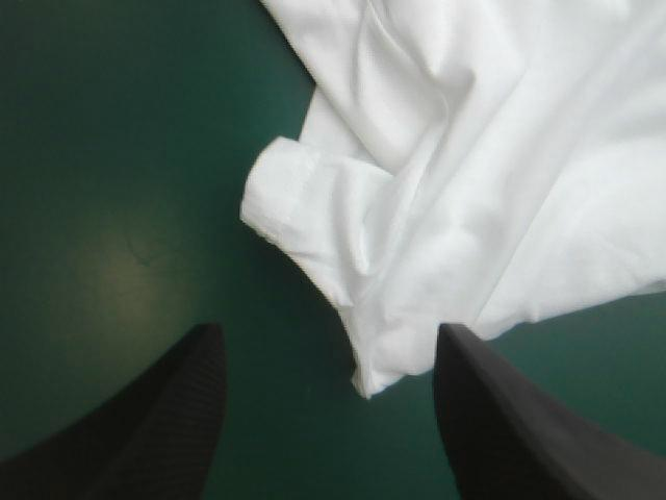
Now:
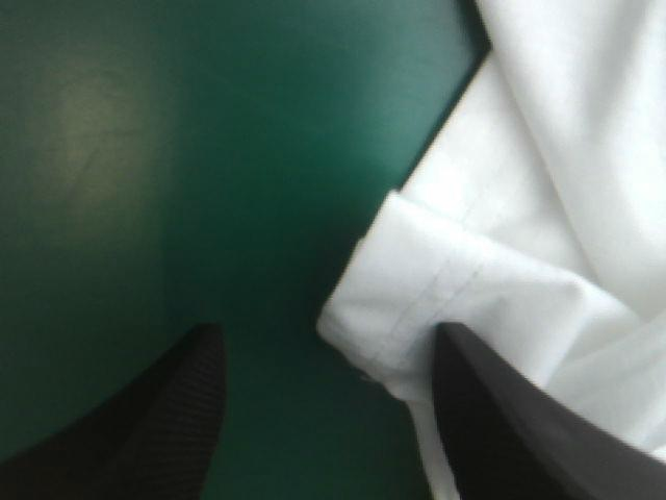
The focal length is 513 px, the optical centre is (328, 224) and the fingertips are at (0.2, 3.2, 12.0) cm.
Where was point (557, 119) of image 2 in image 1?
[339, 93]
